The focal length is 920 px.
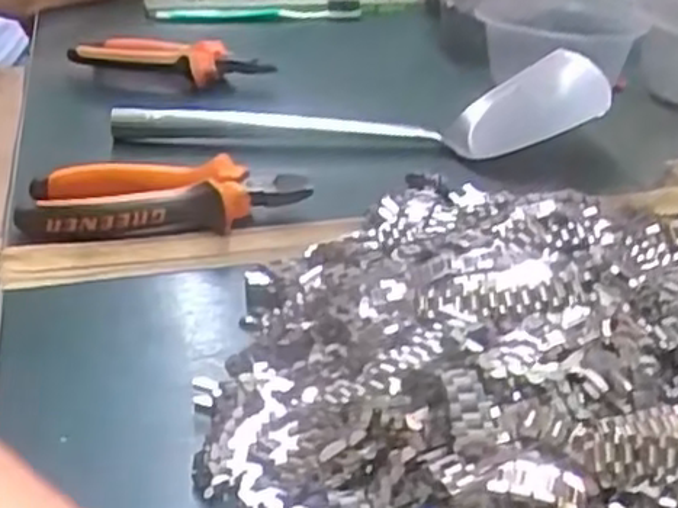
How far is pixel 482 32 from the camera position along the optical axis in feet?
2.300

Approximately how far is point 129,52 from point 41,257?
271mm

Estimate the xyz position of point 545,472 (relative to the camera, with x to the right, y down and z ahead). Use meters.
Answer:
(0.065, 0.069, 0.293)

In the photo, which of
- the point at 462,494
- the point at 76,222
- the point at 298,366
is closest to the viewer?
the point at 462,494

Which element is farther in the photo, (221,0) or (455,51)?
(221,0)

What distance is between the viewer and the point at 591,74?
0.584 meters

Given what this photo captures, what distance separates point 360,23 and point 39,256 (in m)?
0.505

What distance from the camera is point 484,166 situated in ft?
1.872

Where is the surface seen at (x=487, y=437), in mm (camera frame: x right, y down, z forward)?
(48, 59, 300)

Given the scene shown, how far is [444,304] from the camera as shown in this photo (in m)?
0.372

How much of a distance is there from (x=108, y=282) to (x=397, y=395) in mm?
191

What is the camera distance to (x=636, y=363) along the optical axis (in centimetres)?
35.6

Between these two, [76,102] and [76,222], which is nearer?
[76,222]

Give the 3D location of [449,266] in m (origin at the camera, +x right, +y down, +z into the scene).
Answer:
(0.047, 0.005, 0.392)

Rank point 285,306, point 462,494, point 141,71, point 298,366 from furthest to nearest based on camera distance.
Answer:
point 141,71 > point 285,306 > point 298,366 > point 462,494

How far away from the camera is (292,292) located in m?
0.421

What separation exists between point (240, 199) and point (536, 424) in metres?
0.228

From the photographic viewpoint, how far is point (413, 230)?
453 millimetres

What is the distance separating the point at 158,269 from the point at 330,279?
0.098 m

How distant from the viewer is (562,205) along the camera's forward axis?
1.428ft

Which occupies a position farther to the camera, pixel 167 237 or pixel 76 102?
pixel 76 102

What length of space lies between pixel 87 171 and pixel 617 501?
0.329m

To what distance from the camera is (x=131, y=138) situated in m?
0.591
